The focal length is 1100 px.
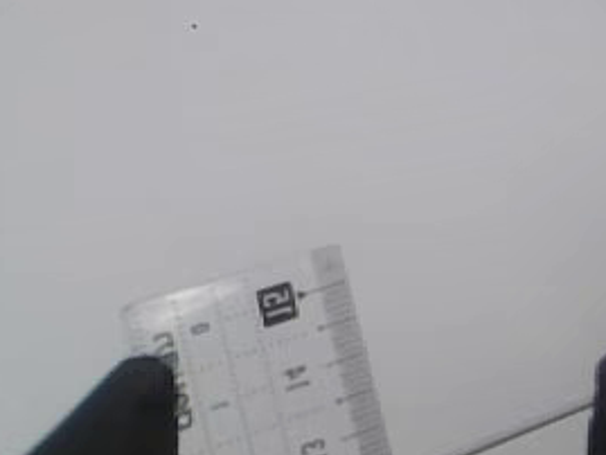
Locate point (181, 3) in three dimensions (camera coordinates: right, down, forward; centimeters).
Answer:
(-5.5, -10.2, 50.1)

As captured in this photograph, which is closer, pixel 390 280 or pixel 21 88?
pixel 390 280

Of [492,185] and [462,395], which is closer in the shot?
[462,395]

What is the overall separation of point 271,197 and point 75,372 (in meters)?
0.098

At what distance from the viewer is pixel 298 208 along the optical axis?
15.17 inches

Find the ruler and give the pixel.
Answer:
[275, 435]

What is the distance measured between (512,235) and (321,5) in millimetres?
175

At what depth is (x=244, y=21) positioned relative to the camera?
488 millimetres

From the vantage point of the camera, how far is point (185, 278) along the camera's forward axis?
35.9 centimetres

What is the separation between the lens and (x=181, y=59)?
463 millimetres

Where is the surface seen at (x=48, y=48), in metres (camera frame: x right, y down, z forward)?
(-0.107, -0.076, 0.470)

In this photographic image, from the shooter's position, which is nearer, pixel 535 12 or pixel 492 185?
pixel 492 185

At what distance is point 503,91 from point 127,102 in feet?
0.493

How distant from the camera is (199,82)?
17.69 inches

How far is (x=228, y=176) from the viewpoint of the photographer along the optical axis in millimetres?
400

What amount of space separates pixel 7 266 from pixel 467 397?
153 mm

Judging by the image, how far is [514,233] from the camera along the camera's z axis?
37.5 cm

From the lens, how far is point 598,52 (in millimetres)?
464
